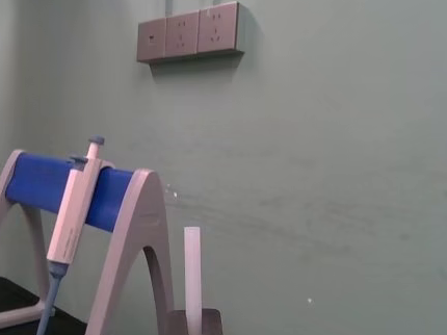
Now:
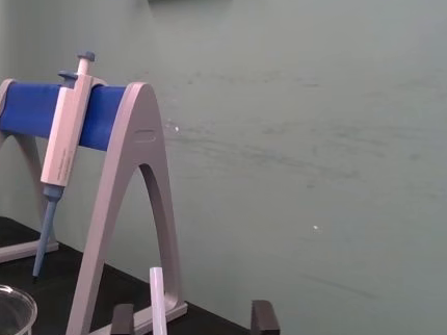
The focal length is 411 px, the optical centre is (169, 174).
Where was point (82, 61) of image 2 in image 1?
[92, 145]
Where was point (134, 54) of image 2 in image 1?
[136, 121]
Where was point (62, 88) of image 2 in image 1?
[73, 171]
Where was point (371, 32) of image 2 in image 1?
[360, 118]
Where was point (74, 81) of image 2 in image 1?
[84, 164]
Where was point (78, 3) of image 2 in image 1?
[85, 70]
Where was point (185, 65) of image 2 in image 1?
[185, 134]
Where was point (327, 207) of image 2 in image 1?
[321, 281]
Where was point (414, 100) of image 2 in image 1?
[401, 183]
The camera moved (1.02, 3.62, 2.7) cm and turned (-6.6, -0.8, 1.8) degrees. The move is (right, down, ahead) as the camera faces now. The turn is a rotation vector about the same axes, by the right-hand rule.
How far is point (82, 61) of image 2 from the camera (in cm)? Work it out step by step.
Match in image 1: (92, 145)
Lens distortion: small
Corrected for the turn = (92, 145) rotated by (6.6, 0.8, -1.8) degrees = (95, 99)
Shift in y = 99 - 61 = 38 px
Pixels from centre = 99 - 174 = -75 px
Depth = (focal length * move down - pixels from centre * move ahead) / shift = (411 * 3.62 - (-75) * 2.7) / 38 = (1487.82 - (-202.5)) / 38 = 1690.32 / 38 = 44.5 cm
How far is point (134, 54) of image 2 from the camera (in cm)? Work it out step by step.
Match in image 1: (136, 121)
Lens distortion: small
Corrected for the turn = (136, 121) rotated by (6.6, 0.8, -1.8) degrees = (139, 73)
Shift in y = 73 - 54 = 19 px
Pixels from centre = 73 - 174 = -101 px
Depth = (focal length * move down - pixels from centre * move ahead) / shift = (411 * 3.62 - (-101) * 2.7) / 19 = (1487.82 - (-272.7)) / 19 = 1760.52 / 19 = 92.7 cm
